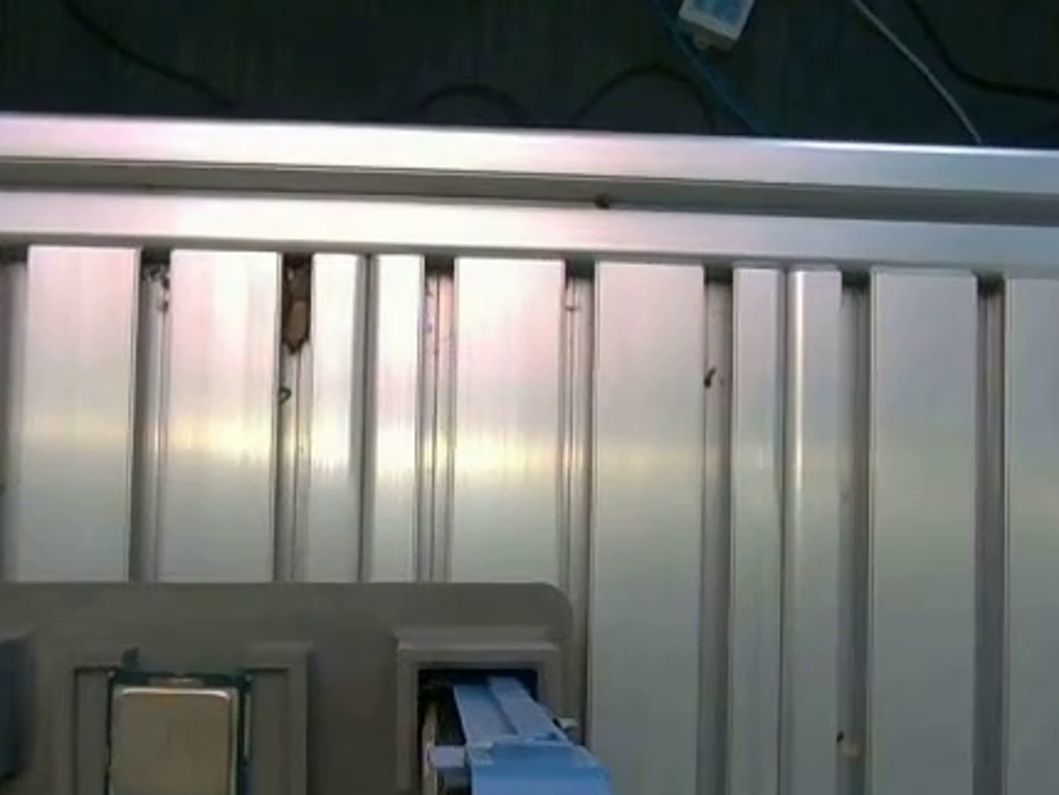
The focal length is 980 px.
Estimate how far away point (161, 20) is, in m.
1.122
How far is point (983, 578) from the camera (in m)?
0.280
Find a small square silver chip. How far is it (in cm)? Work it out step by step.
Location: (176, 741)
Edge pixels: (110, 743), (239, 748)
Size in the image = sqrt((239 - 110)^2 + (748 - 743)^2) = 129 px
Real size: about 3.3 cm
Distance = focal length * real size / size in the image = 980 * 3.3 / 129 = 25.1 cm
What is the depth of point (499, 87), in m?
1.130
